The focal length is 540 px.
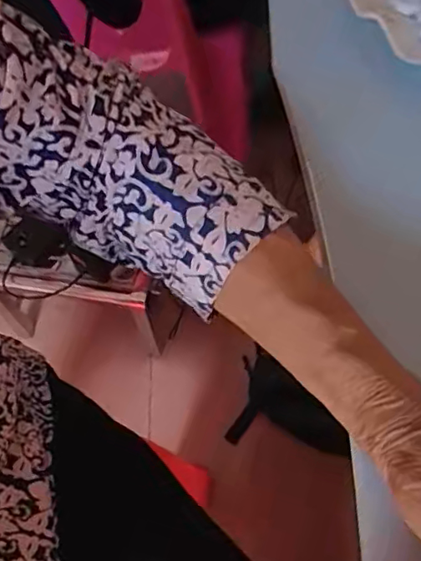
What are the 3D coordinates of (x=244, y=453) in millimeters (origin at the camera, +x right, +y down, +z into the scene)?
(64, 330, 973)

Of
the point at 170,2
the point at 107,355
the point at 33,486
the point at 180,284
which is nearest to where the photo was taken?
the point at 180,284

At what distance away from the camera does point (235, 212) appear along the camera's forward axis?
0.856 feet

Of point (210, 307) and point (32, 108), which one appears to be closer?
point (32, 108)

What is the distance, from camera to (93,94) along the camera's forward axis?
0.270 m

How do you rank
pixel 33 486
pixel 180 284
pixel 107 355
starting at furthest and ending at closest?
pixel 107 355 → pixel 33 486 → pixel 180 284

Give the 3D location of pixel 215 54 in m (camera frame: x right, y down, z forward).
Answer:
(0.009, -0.306, 0.832)

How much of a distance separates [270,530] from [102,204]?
80.8cm

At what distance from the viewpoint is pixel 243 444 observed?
97.8 centimetres

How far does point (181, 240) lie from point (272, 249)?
4.4 centimetres

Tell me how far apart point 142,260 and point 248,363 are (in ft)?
2.336

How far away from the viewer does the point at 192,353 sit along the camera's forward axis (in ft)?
3.397

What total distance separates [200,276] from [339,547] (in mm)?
772

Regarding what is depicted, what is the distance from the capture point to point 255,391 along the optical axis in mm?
980

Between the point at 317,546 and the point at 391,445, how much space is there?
0.784 m

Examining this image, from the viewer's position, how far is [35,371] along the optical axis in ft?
1.311

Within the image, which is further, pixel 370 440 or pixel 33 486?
pixel 33 486

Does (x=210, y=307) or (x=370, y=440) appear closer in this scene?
(x=370, y=440)

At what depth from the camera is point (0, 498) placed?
310 millimetres

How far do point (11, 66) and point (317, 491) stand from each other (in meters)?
0.851

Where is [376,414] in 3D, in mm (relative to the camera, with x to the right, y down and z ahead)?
(68, 56, 212)

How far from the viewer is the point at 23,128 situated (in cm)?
24.5

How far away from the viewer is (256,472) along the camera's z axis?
3.135 feet
